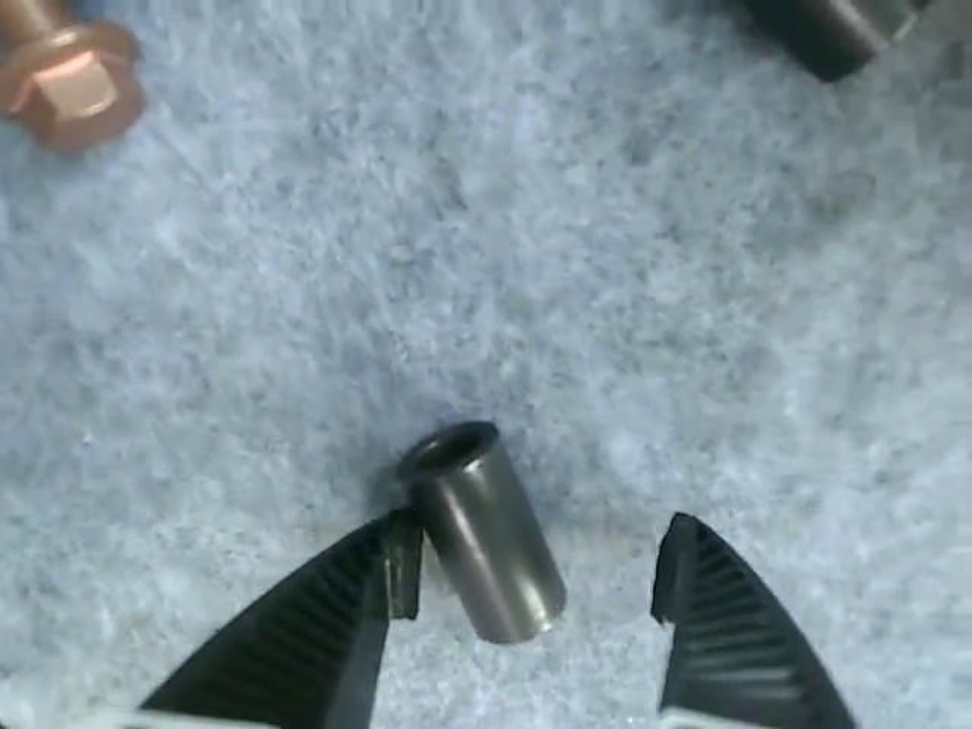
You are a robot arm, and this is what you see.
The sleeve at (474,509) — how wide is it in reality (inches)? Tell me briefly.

0.7 inches or so.

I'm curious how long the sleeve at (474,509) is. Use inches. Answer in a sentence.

It comes to about 1.6 inches.

